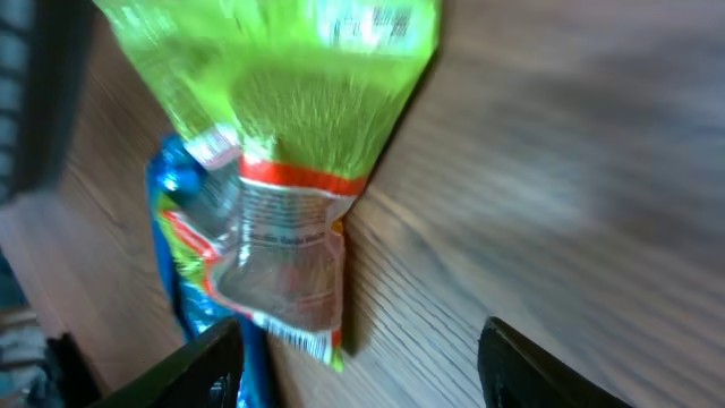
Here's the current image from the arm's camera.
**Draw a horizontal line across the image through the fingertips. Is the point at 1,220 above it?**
yes

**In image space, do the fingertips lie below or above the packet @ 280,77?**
below

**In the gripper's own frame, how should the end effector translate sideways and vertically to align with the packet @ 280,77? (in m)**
0.031 to the left, then 0.056 up

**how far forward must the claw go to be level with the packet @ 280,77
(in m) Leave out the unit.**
0.077

